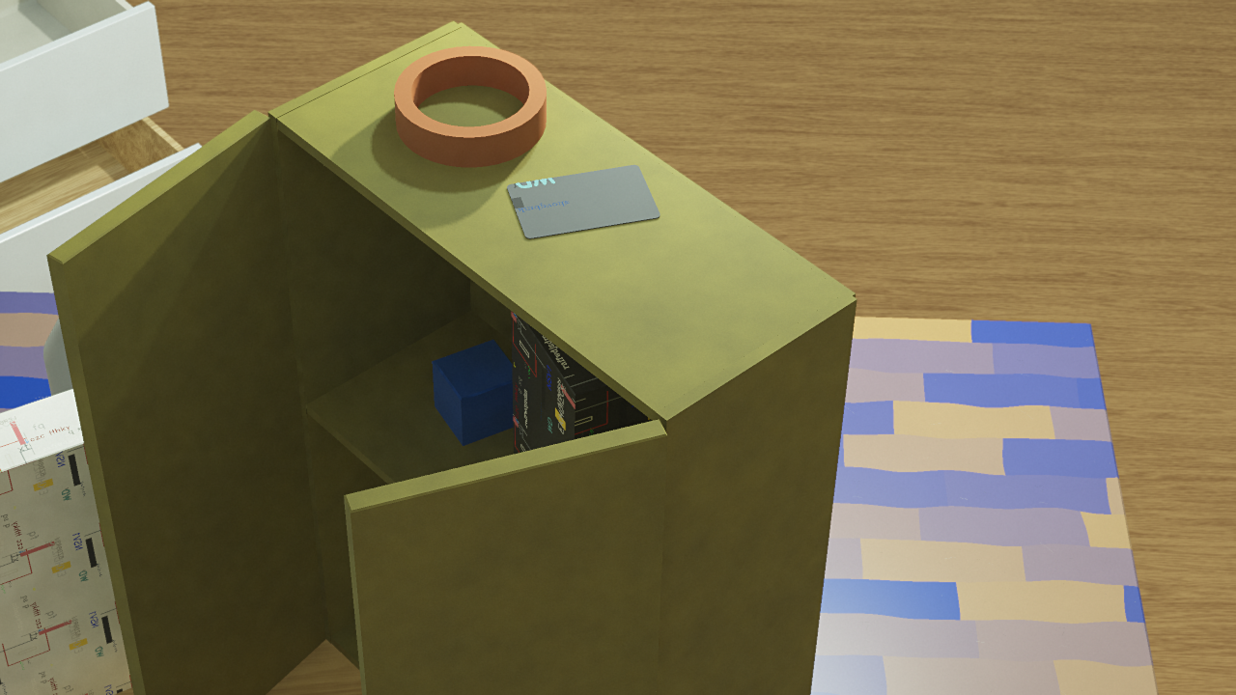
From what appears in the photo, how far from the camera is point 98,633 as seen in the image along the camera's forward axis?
1770mm

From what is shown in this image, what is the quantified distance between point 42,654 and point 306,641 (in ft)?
0.679

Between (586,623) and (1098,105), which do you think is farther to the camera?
(1098,105)

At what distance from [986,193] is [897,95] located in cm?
27.8

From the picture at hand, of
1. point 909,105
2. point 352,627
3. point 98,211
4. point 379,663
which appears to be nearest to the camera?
point 379,663

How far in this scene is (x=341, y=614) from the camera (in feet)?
6.077

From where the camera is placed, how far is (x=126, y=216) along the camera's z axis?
56.26 inches

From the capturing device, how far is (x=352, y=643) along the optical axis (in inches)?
72.96

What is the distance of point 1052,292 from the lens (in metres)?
3.447

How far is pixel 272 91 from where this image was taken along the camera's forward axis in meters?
3.777

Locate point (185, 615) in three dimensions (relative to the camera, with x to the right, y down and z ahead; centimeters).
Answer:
(-31.2, 19.4, 167.7)

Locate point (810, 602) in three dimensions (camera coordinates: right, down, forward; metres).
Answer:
(0.129, 0.172, 1.560)

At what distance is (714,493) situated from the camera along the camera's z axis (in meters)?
1.388

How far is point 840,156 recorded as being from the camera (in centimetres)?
367.6

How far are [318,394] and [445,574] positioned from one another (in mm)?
402

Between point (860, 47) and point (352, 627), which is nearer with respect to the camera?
point (352, 627)

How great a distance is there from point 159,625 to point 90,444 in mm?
200
